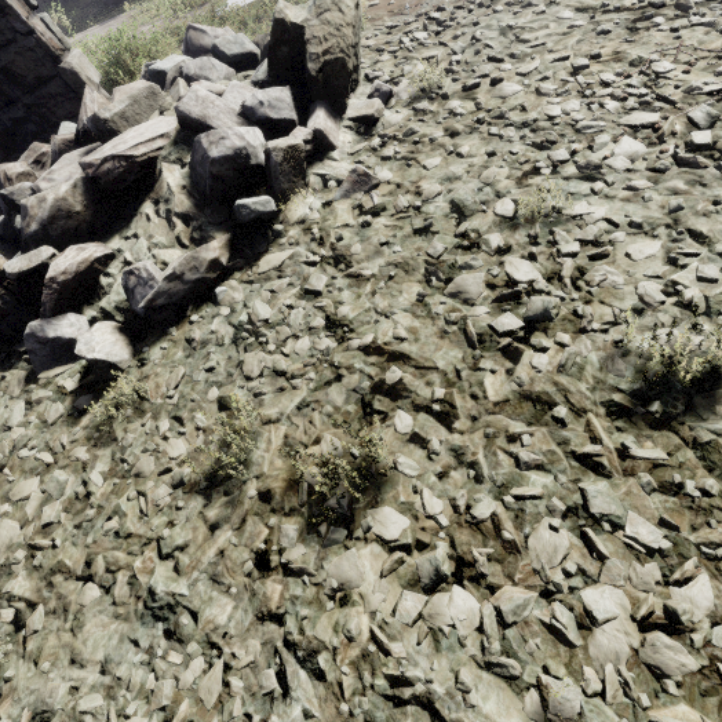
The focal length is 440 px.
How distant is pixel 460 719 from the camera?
1.69 metres

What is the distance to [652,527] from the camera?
1767mm

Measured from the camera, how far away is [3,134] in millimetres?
5348

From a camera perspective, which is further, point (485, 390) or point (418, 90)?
point (418, 90)

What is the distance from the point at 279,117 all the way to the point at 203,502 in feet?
9.95

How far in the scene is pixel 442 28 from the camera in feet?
14.7

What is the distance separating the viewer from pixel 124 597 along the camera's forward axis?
2333 millimetres

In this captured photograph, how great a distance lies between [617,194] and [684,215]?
0.39 m

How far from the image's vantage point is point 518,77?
3670 millimetres

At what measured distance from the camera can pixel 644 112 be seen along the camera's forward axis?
3.00 meters

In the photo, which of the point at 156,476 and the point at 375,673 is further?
the point at 156,476

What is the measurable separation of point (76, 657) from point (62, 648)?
0.37 feet

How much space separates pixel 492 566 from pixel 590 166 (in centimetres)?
255

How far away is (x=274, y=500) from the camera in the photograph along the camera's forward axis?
235 centimetres

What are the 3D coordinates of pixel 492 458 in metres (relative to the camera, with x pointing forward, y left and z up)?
(2.12, -0.63, -0.46)

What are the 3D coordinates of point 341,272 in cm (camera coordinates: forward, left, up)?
(307, 14, 63)

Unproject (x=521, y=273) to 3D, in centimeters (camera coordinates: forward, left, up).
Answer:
(258, -95, 52)

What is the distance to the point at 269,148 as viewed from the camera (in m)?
3.34

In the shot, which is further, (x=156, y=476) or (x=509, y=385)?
(x=156, y=476)

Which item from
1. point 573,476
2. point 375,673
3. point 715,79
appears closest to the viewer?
point 375,673

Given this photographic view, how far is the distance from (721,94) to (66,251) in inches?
187

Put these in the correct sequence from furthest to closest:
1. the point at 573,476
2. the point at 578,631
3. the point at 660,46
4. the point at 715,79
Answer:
the point at 660,46, the point at 715,79, the point at 573,476, the point at 578,631

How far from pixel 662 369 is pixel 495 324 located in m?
0.80
